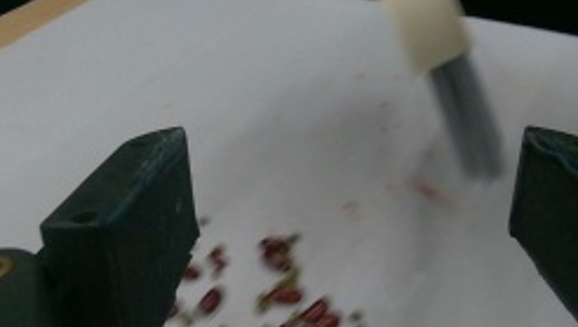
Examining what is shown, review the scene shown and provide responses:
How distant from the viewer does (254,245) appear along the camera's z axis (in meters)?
0.264

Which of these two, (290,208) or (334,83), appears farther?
(334,83)

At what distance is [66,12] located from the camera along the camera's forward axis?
0.490 m

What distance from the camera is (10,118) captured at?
368 mm

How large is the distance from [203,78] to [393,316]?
0.788ft

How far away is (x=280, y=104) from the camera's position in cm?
35.9

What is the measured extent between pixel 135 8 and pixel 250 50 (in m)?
0.143

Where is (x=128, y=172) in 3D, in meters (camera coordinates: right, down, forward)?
(-0.028, 0.002, 0.091)

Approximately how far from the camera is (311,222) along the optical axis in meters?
0.274

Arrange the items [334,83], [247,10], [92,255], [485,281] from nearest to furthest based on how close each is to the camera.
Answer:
[92,255], [485,281], [334,83], [247,10]

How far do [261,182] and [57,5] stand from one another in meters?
0.373

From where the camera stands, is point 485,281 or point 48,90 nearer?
point 485,281

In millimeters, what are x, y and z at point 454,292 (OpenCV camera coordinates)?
(79, 61, 233)

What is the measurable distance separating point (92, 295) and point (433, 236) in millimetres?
211

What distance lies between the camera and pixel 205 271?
253 millimetres

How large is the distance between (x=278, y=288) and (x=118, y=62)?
0.259m

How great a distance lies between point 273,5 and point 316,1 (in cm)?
4.0

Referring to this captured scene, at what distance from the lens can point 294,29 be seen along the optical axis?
444mm

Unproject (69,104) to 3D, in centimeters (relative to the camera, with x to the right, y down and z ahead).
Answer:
(-15.6, -4.1, 37.7)

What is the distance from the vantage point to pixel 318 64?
0.399 meters

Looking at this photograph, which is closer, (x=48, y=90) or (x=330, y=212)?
(x=330, y=212)

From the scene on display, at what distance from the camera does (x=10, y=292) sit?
0.069m

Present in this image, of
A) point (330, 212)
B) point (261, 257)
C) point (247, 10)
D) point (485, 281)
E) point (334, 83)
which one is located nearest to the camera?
point (485, 281)
